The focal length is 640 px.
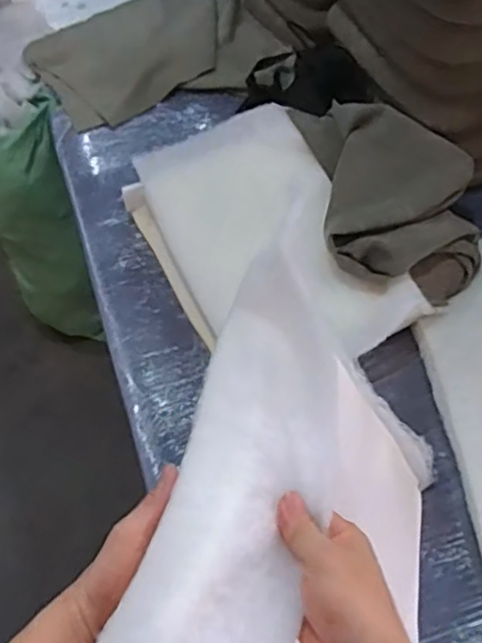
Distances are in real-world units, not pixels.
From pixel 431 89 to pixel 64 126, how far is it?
2.535ft

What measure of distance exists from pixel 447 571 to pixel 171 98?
1.069m

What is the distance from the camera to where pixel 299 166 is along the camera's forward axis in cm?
108.5

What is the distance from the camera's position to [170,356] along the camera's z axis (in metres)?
1.006

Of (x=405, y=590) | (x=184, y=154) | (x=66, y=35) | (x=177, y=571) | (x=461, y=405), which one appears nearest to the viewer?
(x=177, y=571)

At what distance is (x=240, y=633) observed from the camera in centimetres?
42.3

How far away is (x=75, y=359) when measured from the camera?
5.841ft

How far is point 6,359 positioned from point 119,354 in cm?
90.2

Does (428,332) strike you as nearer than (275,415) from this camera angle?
No

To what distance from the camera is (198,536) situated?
462mm

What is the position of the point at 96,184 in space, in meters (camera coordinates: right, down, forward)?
(-0.292, -0.277, 1.275)

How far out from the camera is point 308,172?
3.531 feet

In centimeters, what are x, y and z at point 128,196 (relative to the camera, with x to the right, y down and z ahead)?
(-20.6, -22.9, 115.5)

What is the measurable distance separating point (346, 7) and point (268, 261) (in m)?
0.911

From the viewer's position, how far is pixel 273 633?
1.428 ft

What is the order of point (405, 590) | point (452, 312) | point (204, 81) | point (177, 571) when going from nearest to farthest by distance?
point (177, 571) < point (405, 590) < point (452, 312) < point (204, 81)

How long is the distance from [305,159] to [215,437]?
69.8cm

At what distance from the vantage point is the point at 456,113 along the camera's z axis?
108.4cm

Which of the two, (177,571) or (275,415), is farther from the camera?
(275,415)

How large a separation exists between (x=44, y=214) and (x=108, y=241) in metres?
0.420

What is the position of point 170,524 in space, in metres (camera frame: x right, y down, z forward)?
(-0.053, 0.153, 0.480)

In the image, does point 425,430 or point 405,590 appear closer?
point 405,590

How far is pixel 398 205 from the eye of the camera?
99.1cm
